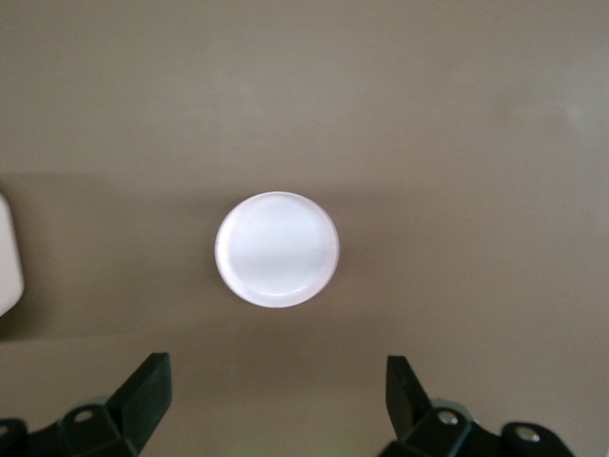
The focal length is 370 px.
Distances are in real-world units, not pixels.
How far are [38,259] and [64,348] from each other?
0.15 m

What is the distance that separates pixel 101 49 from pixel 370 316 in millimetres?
565

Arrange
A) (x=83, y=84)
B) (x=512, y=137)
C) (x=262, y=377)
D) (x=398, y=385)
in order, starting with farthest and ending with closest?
(x=262, y=377) > (x=512, y=137) > (x=83, y=84) > (x=398, y=385)

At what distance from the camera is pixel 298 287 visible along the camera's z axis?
23.40 inches

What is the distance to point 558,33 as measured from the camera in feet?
1.78

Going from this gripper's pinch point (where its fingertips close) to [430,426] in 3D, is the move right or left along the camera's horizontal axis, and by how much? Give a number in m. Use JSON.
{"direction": "right", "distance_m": 0.046}

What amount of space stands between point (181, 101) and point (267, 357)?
1.397ft

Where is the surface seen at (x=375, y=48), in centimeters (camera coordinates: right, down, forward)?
(9.8, -26.1, 52.5)

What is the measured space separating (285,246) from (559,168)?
462mm

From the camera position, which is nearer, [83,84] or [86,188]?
[83,84]

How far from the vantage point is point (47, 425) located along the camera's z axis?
0.61 metres

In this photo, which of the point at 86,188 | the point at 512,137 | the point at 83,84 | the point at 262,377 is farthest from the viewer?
the point at 262,377

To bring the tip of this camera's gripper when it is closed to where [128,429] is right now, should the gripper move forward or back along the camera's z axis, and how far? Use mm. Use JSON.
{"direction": "back", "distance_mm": 48}

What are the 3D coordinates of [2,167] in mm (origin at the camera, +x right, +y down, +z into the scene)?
(-430, -89, 515)

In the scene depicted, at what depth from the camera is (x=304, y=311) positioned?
0.61 meters

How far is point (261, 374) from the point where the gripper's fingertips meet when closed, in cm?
50.5

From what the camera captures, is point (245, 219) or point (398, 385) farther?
point (245, 219)

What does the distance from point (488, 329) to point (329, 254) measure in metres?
0.33

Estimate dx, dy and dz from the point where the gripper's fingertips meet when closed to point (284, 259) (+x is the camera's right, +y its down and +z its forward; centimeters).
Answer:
(-2.5, -1.4, 41.9)

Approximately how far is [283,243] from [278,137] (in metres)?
0.16

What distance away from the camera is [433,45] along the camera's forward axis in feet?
1.74

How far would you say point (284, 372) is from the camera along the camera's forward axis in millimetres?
631

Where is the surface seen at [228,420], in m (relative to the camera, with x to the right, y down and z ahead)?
(-0.137, 0.334, 0.642)

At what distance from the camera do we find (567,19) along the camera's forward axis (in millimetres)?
540

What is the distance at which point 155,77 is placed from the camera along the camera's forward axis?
508 millimetres

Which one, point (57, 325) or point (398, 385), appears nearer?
point (398, 385)

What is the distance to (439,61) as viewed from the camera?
0.54 m
